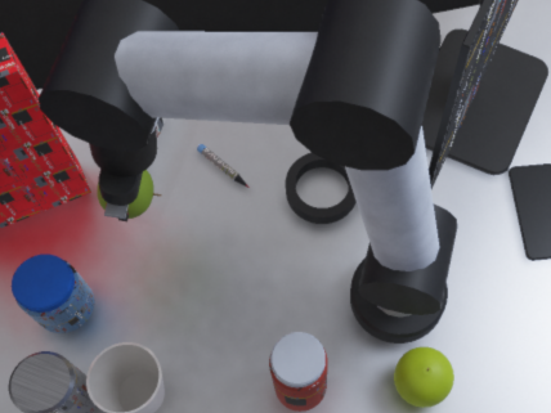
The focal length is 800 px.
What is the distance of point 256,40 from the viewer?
65.5 cm

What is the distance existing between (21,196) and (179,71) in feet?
1.640

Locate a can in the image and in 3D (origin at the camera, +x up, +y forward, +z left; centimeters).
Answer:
(50,390), at (-21.0, 93.7, 25.4)

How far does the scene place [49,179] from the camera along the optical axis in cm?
109.4

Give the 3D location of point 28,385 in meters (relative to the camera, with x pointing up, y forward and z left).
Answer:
(-0.205, 0.941, 0.279)

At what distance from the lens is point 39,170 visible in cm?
106.7

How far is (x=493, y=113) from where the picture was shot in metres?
1.176

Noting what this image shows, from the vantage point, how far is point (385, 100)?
57.6cm

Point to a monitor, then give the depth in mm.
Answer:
[502,81], 1199 mm

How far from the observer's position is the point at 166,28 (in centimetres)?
75.2

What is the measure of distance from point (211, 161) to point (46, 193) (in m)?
0.225

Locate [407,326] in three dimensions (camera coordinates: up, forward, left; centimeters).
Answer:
(-15.5, 102.1, -17.1)

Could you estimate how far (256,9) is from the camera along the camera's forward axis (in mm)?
1646

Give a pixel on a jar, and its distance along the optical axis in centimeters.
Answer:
(53, 293), 99.8 centimeters

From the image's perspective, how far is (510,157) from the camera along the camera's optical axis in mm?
1144
